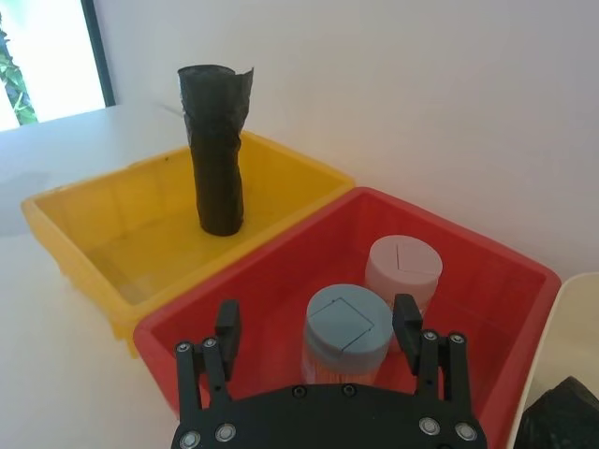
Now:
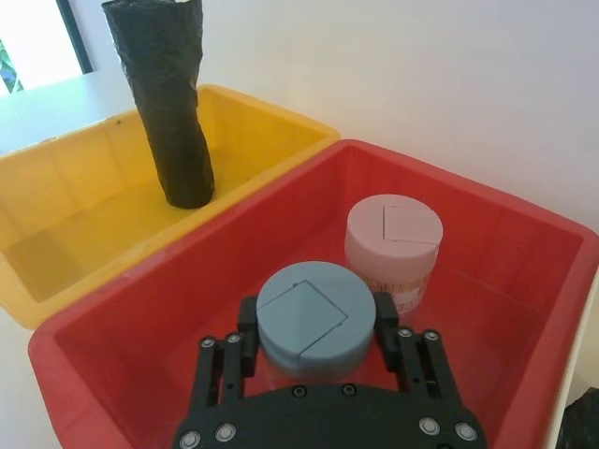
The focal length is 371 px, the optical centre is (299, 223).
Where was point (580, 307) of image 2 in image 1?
[542, 327]
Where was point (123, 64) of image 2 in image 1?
[187, 116]
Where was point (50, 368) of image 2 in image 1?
[151, 355]
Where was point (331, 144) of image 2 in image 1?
[349, 190]
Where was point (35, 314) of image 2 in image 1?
[131, 315]
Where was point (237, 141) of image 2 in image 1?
[261, 179]
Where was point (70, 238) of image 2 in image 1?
[119, 255]
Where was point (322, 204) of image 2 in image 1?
[338, 239]
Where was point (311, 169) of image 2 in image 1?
[334, 210]
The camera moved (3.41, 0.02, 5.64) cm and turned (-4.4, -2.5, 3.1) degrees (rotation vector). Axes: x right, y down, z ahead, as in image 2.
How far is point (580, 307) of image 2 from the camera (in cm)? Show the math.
Match in image 1: (542, 327)
Lens distortion: small
With the camera's turn undone = (542, 327) rotated by (4.4, 2.5, -3.1) degrees = (566, 286)
Parallax in y = 286 - 307 = -21 px
Pixels from centre = 286 - 223 = 63 px
Depth = (focal length * move down - pixels from centre * move ahead) / parallax = (371 * 0.02 - 63 * 5.64) / (-21) = (7.42 - 355.32) / (-21) = -347.9 / (-21) = 16.6 cm
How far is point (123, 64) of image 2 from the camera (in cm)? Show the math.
Match in image 1: (187, 116)
Lens distortion: small
With the camera's turn undone = (187, 116) rotated by (4.4, 2.5, -3.1) degrees = (195, 92)
Parallax in x = 195 - 123 = 72 px
Pixels from centre = 195 - 299 = -104 px
Depth = (focal length * move right - pixels from centre * move ahead) / parallax = (371 * 3.41 - (-104) * 5.64) / 72 = (1265.11 - (-586.56)) / 72 = 1851.67 / 72 = 25.7 cm
